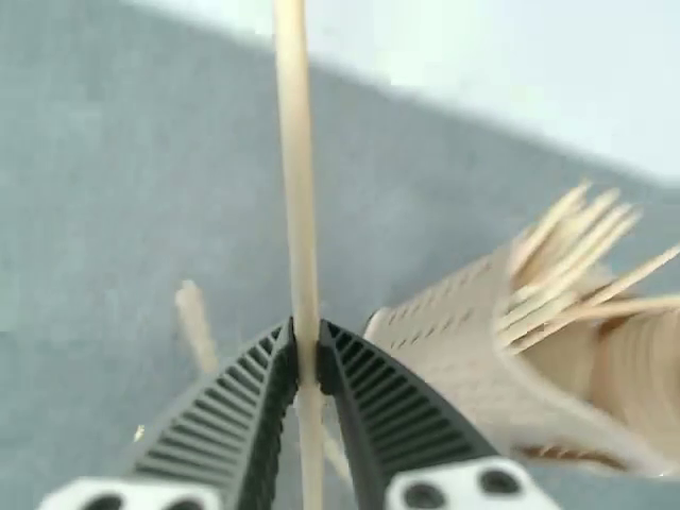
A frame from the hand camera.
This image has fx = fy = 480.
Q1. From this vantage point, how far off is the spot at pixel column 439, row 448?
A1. Roughly 8.4 centimetres.

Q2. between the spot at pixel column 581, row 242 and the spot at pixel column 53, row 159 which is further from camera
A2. The spot at pixel column 53, row 159 is further.

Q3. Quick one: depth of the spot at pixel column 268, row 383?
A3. Around 10.2 centimetres.

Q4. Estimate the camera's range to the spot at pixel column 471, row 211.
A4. Approximately 43.9 centimetres.

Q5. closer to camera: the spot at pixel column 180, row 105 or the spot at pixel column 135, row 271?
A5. The spot at pixel column 135, row 271 is closer.

